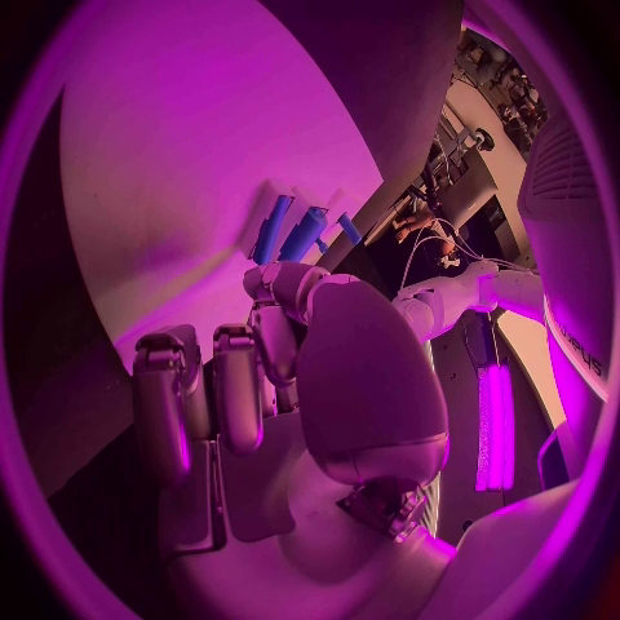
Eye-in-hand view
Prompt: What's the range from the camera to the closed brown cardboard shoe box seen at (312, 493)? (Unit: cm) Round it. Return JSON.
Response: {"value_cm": null}

Prompt: How distant is the spot at (292, 165) from the blocks seen at (287, 230)? (Unit: cm) Round it. Return JSON.
Response: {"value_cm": 4}

